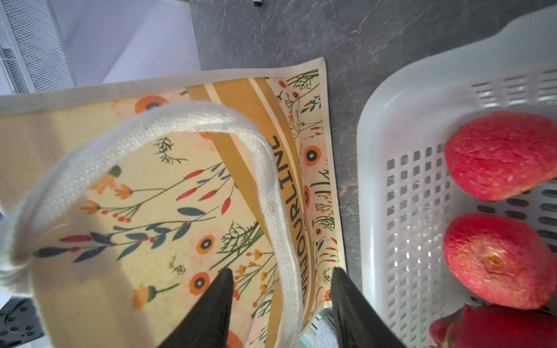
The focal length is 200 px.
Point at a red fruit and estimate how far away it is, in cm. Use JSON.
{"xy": [497, 255], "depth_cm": 12.6}
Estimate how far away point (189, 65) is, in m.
0.64
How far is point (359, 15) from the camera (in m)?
0.21
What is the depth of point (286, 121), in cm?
25.7
